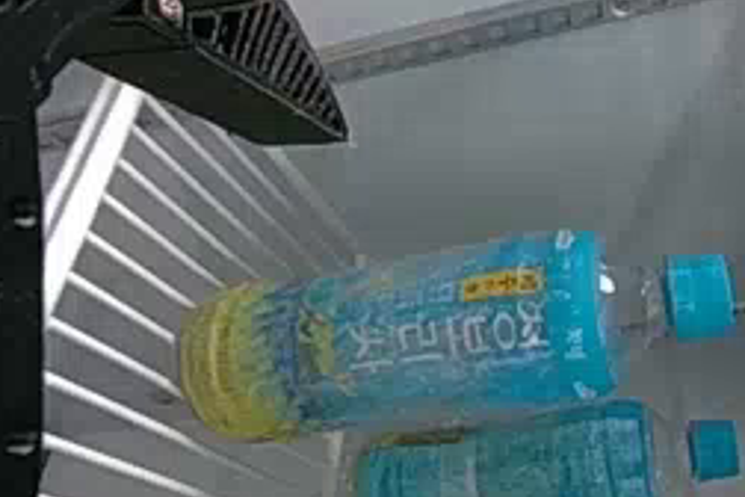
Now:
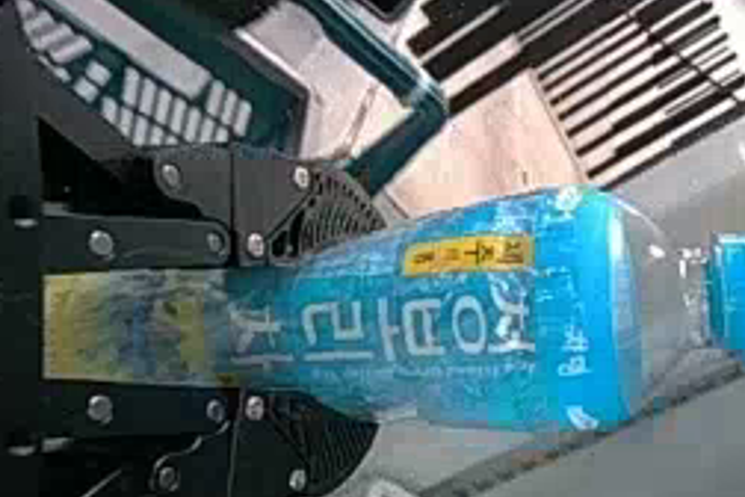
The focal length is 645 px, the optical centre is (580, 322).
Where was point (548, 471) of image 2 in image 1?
[374, 92]
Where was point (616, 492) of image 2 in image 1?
[445, 143]
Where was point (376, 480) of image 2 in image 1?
hidden
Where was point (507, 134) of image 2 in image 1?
out of view
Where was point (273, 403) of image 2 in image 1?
moved
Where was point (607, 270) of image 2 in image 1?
moved
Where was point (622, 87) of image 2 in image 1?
out of view
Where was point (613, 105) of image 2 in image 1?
out of view
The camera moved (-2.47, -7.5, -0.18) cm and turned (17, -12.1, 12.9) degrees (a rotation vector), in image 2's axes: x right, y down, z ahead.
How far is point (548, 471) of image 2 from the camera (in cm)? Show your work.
Match in image 1: (374, 92)
Lens distortion: small
Without the rotation = (374, 92) rotated by (-17, 12.1, -12.9) degrees = (502, 329)
Disparity in y = 329 - 471 = -142 px
Pixels from centre = 329 - 322 = 7 px
Depth = (focal length * move down - pixels from centre * move ahead) / disparity = (645 * (-7.5) - 7 * (-0.18)) / (-142) = (-4837.5 - (-1.26)) / (-142) = -4836.24 / (-142) = 34.1 cm
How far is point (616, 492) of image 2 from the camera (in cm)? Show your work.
Match in image 1: (445, 143)
Lens distortion: small
Without the rotation = (445, 143) rotated by (-17, 12.1, -12.9) degrees = (572, 357)
Disparity in y = 357 - 492 = -135 px
Pixels from centre = 357 - 322 = 35 px
Depth = (focal length * move down - pixels from centre * move ahead) / disparity = (645 * (-7.5) - 35 * (-0.18)) / (-135) = (-4837.5 - (-6.3)) / (-135) = -4831.2 / (-135) = 35.8 cm
